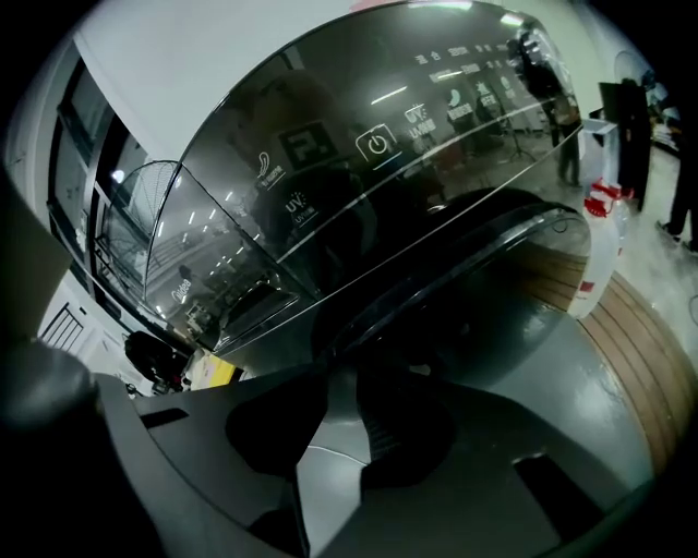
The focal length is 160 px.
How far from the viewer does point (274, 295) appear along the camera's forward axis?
0.123 m

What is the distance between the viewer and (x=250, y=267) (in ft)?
0.349

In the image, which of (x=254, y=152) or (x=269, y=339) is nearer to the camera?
(x=254, y=152)

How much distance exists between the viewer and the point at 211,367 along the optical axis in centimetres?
62.3

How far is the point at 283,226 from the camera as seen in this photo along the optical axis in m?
0.090

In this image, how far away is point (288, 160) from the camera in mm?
69

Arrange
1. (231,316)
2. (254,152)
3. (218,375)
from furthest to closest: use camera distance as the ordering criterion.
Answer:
(218,375)
(231,316)
(254,152)

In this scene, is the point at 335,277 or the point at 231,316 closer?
the point at 335,277

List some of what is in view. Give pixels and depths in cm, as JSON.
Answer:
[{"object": "glossy control panel", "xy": [359, 184], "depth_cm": 7.8}]

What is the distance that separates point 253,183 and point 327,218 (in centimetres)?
4.5

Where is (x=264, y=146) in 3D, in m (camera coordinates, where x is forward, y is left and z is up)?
(0.063, 0.041, 0.068)

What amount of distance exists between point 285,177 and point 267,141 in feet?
0.068

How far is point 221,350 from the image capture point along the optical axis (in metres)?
0.183

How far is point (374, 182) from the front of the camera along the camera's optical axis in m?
0.077

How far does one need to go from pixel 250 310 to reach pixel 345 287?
0.290 feet

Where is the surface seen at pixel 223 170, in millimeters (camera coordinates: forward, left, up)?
(67, 67, 61)

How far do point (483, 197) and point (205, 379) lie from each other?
1070 millimetres

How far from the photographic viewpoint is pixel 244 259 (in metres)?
0.102
